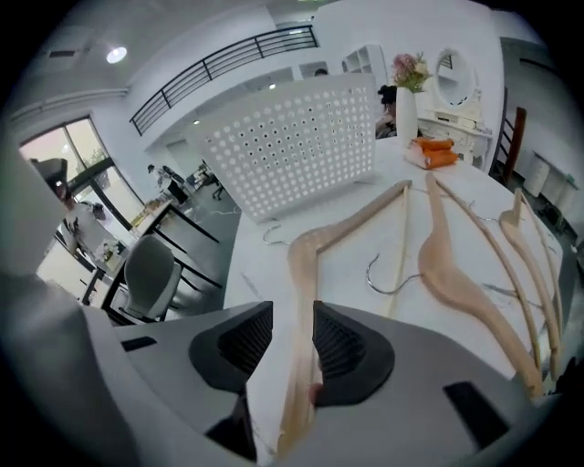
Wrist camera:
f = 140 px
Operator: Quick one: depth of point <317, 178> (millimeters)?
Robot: 256 millimeters
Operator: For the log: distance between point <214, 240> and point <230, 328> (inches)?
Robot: 72.3 inches
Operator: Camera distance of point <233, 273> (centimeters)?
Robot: 22.4 centimeters
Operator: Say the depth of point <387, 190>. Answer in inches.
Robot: 9.5 inches
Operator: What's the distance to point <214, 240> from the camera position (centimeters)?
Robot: 162.5 centimeters
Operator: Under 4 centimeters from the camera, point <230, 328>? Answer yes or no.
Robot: no
